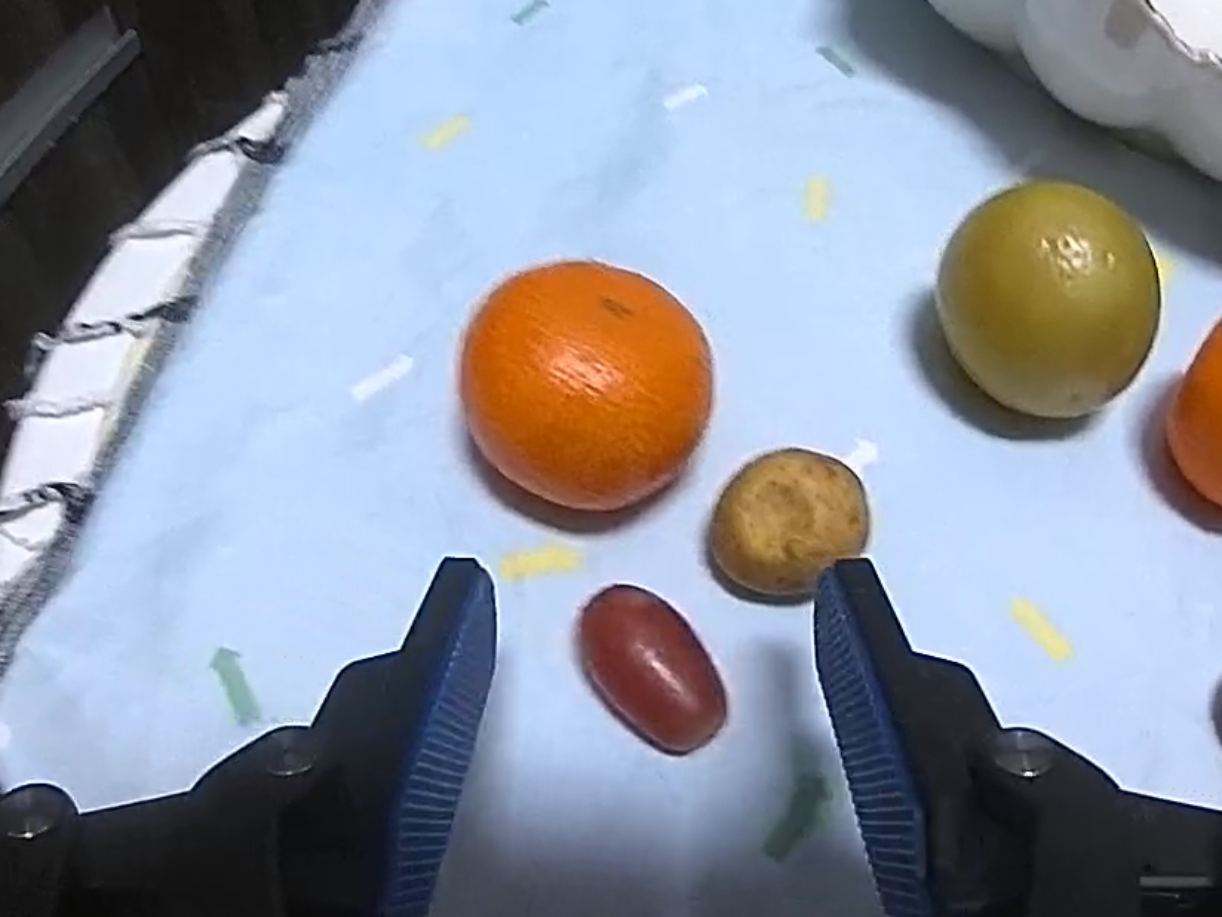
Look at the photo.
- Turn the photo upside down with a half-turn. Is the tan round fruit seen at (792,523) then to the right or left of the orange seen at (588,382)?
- Left.
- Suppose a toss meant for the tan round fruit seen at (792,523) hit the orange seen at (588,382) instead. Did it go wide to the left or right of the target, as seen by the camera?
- Left.
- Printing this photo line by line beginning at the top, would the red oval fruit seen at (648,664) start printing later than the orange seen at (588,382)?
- Yes.
